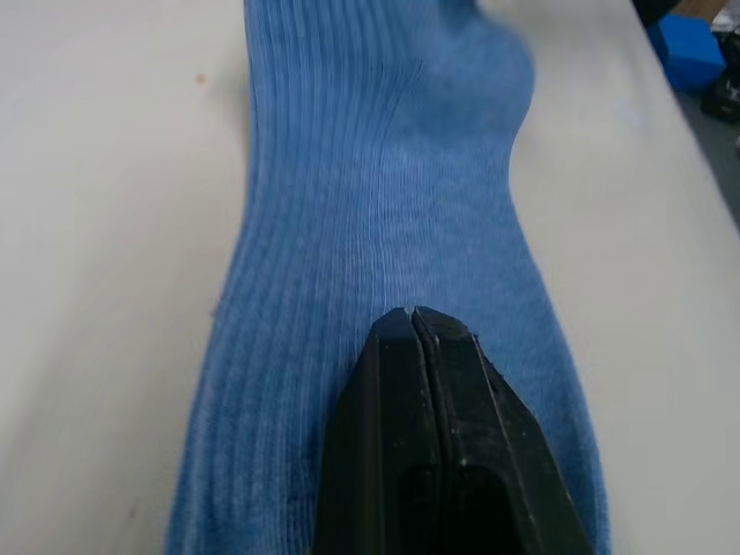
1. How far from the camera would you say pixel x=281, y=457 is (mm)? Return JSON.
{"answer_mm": 74}
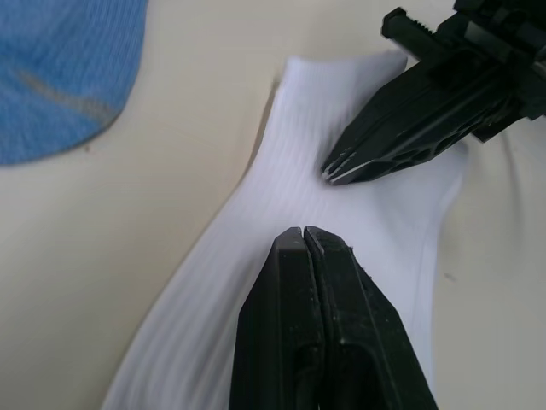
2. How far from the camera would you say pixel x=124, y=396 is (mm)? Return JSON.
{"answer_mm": 79}
